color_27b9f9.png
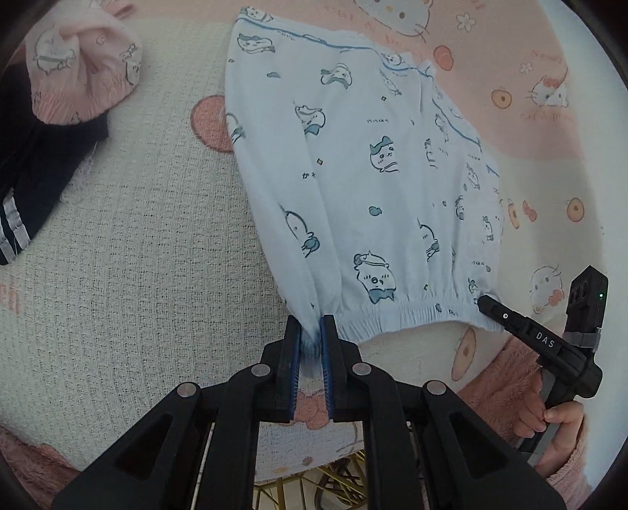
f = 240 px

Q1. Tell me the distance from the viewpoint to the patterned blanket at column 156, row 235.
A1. 11.2 cm

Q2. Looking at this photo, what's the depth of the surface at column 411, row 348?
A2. 18.4 cm

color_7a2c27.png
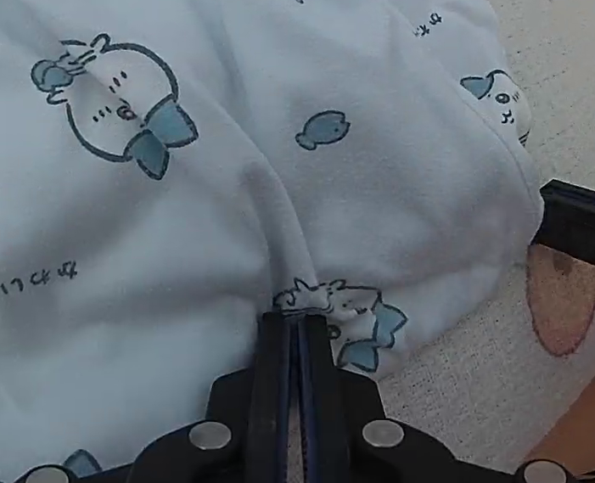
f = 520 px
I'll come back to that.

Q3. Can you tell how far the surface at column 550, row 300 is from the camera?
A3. 16.8 cm

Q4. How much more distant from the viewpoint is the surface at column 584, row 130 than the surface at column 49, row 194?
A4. 9.9 cm

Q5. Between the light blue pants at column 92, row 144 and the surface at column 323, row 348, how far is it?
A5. 6.7 cm

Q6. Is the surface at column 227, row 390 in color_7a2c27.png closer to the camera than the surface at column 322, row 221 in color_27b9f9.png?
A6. yep

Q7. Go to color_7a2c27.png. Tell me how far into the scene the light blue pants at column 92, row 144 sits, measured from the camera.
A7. 10.9 cm

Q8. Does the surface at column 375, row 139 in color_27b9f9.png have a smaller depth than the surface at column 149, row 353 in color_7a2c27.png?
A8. nope

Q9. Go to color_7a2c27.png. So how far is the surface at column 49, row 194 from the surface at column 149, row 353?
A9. 4.1 cm

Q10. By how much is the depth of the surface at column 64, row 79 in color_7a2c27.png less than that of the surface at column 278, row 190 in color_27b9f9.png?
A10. 2.0 cm

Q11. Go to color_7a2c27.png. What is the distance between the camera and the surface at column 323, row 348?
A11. 10.6 cm

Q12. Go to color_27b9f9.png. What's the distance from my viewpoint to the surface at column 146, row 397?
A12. 9.8 cm

